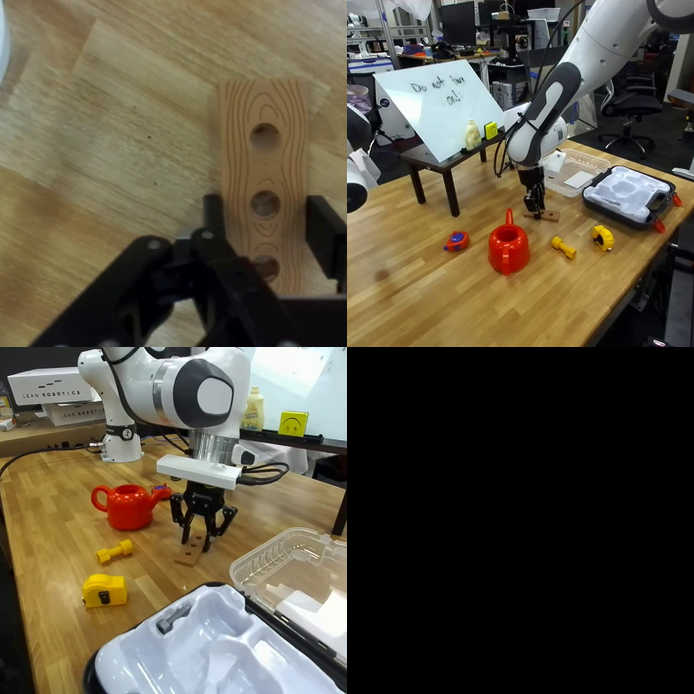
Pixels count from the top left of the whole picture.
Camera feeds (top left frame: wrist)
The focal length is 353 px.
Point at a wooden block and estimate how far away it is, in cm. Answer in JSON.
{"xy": [265, 166], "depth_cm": 15.8}
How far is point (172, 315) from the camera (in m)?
0.172
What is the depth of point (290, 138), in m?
0.157
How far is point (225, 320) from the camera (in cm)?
8.8
